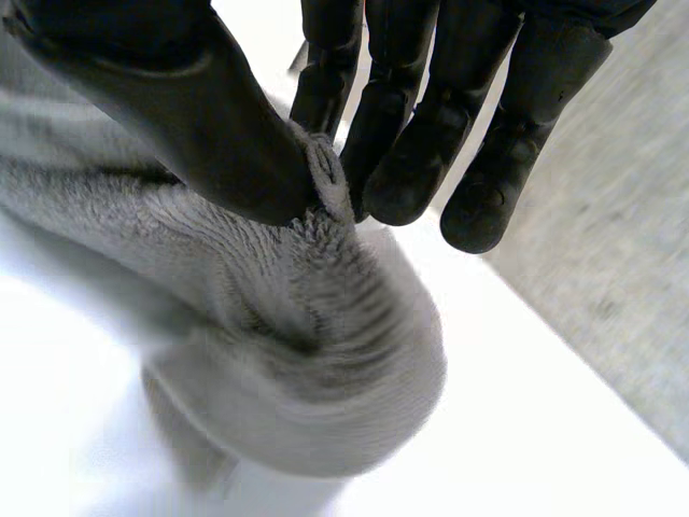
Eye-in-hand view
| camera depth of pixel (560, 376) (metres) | 0.47 |
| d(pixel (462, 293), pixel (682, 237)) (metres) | 0.28 |
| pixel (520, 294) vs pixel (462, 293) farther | pixel (520, 294) |
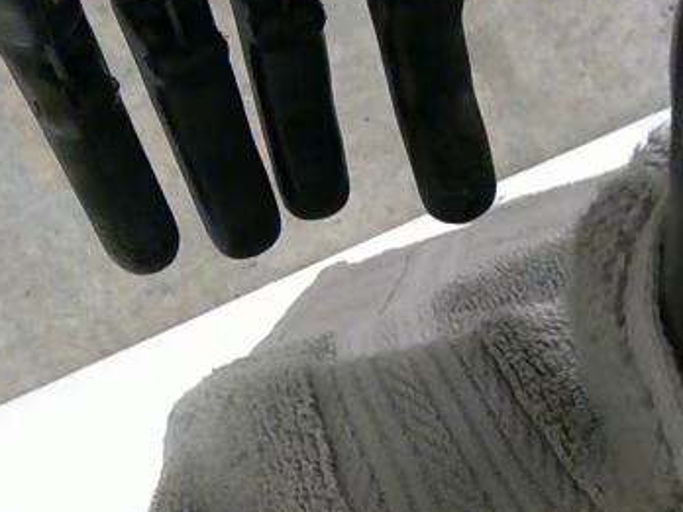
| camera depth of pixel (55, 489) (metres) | 0.38 |
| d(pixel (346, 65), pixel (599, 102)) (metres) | 0.22 |
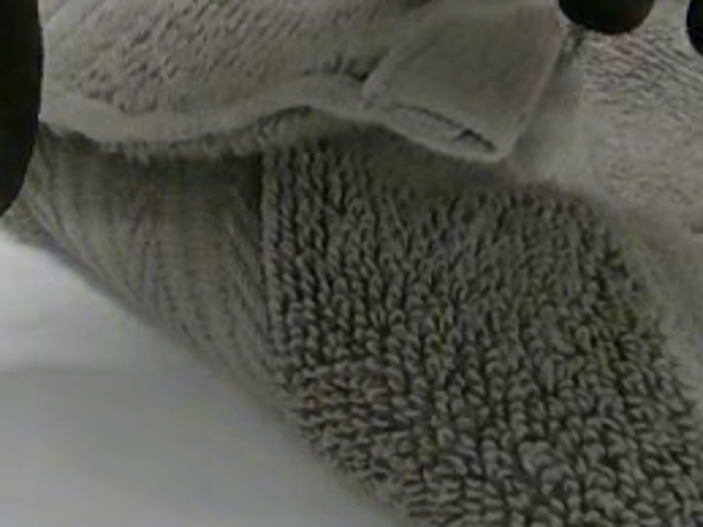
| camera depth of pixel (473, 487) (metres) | 0.15 |
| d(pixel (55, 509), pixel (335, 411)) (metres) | 0.04 |
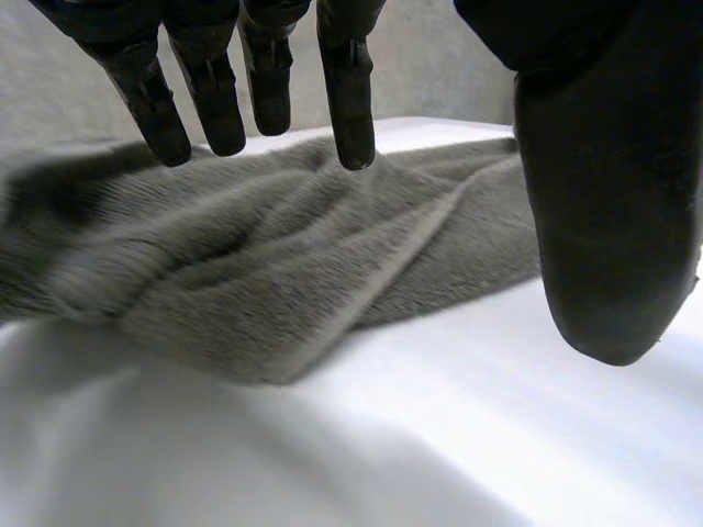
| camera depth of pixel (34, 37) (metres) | 0.55 |
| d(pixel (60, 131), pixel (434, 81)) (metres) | 0.82 |
